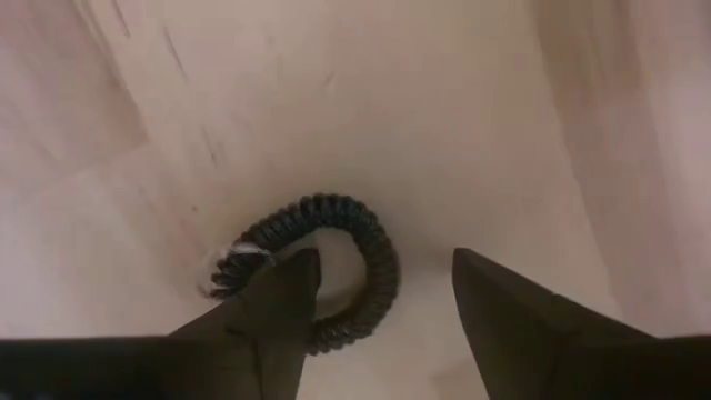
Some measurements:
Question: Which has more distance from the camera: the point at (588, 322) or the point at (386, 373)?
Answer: point at (386, 373)

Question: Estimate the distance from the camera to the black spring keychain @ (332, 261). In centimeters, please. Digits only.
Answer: 10.0

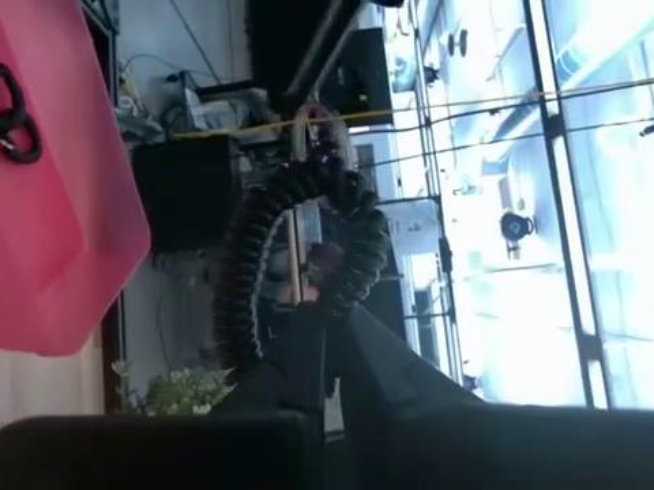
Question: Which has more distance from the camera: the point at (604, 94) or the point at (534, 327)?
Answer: point at (534, 327)

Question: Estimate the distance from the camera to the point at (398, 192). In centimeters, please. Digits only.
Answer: 404.3

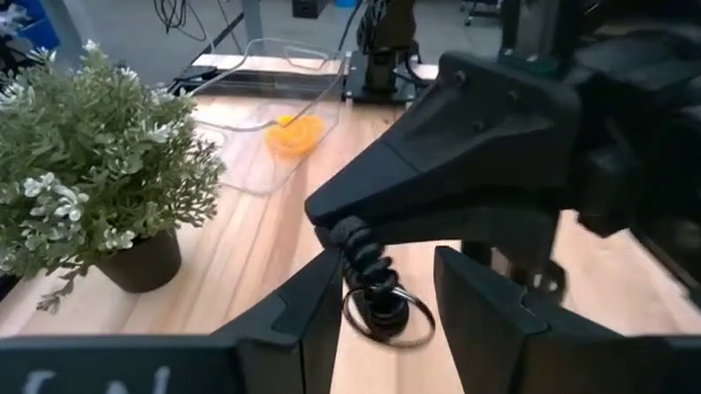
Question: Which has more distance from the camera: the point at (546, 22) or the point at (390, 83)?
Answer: point at (390, 83)

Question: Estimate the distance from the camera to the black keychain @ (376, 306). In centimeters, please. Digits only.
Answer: 10.4

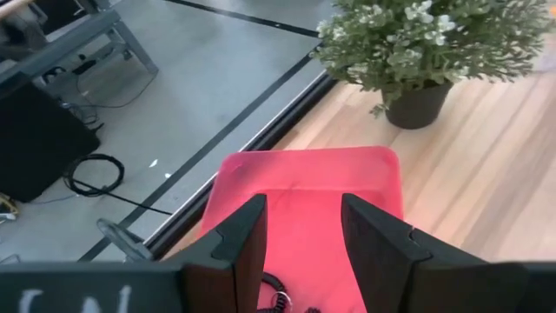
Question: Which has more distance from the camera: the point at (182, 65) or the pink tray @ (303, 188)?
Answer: point at (182, 65)

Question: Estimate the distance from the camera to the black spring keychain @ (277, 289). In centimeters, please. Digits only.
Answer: 28.4

